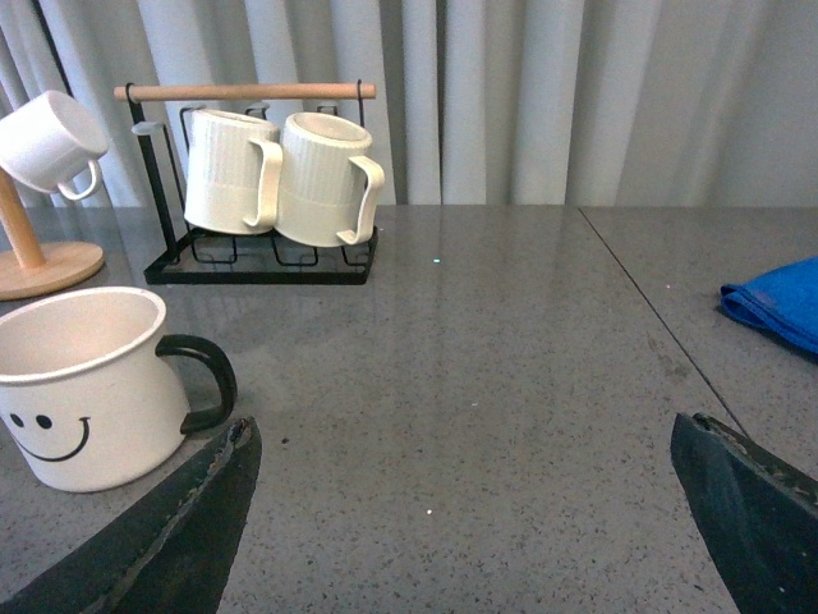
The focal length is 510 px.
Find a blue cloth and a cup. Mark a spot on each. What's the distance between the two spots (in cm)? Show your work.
Blue cloth: at (782, 308), depth ~ 40.5 cm
Cup: at (77, 398), depth ~ 25.0 cm
Difference across the image ~ 46.7 cm
Depth difference = 40.5 - 25.0 = 15.5 cm
Total distance = sqrt(difference across the image**2 + depth difference**2) = sqrt(46.7**2 + 15.5**2) = 49.2 cm
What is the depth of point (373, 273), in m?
0.527
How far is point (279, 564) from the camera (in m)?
0.248
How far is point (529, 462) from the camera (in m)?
0.301
